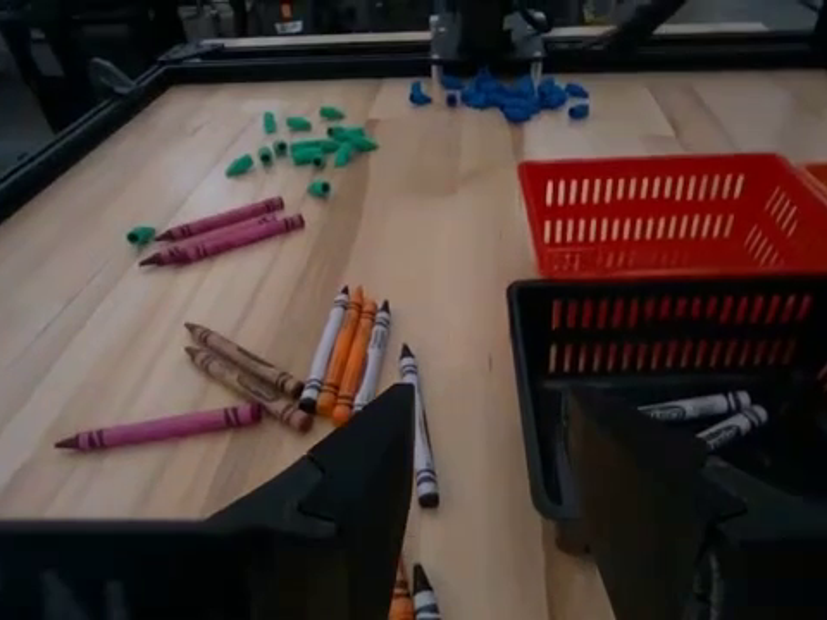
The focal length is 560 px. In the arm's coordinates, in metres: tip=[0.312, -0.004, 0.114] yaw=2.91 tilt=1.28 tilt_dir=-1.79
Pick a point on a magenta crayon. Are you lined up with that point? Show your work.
Magenta crayon: at (174, 427)
Spot straight below the gripper: below the picture
Gap right in the picture ≈ -0.141 m
Gap up in the picture ≈ 0.098 m
Picture right, in the arm's axes = (cos(yaw), sin(yaw)) = (cos(2.91), sin(2.91)) = (-0.973, 0.230)
Picture up, in the arm's axes = (-sin(yaw), cos(yaw)) = (-0.230, -0.973)
Move = gap right · picture right + gap up · picture up = -0.141 · (-0.973, 0.230) + 0.098 · (-0.230, -0.973) = (0.115, -0.128) m
Goal = tip + move = (0.312, -0.004) + (0.115, -0.128) = (0.427, -0.132) m
Distance to move = √(0.115² + (-0.128)²) = 0.172 m
Lined up (within 0.02 m)? 0.172 ≥ 0.02, so no
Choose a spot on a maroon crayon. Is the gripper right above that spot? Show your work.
Maroon crayon: at (197, 226)
Spot straight below the gripper: below the picture
Gap right in the picture ≈ -0.190 m
Gap up in the picture ≈ 0.270 m
Picture right, in the arm's axes = (cos(yaw), sin(yaw)) = (cos(2.91), sin(2.91)) = (-0.973, 0.230)
Picture up, in the arm's axes = (-sin(yaw), cos(yaw)) = (-0.230, -0.973)
Move = gap right · picture right + gap up · picture up = -0.190 · (-0.973, 0.230) + 0.270 · (-0.230, -0.973) = (0.123, -0.306) m
Goal = tip + move = (0.312, -0.004) + (0.123, -0.306) = (0.435, -0.310) m
Distance to move = √(0.123² + (-0.306)²) = 0.330 m
Lined up (within 0.02 m)? 0.330 ≥ 0.02, so no
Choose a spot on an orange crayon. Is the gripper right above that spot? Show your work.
Orange crayon: at (359, 352)
Spot straight below the gripper: below the picture
Gap right in the picture ≈ -0.060 m
Gap up in the picture ≈ 0.142 m
Picture right, in the arm's axes = (cos(yaw), sin(yaw)) = (cos(2.91), sin(2.91)) = (-0.973, 0.230)
Picture up, in the arm's axes = (-sin(yaw), cos(yaw)) = (-0.230, -0.973)
Move = gap right · picture right + gap up · picture up = -0.060 · (-0.973, 0.230) + 0.142 · (-0.230, -0.973) = (0.026, -0.152) m
Goal = tip + move = (0.312, -0.004) + (0.026, -0.152) = (0.338, -0.156) m
Distance to move = √(0.026² + (-0.152)²) = 0.154 m
Lined up (within 0.02 m)? 0.154 ≥ 0.02, so no
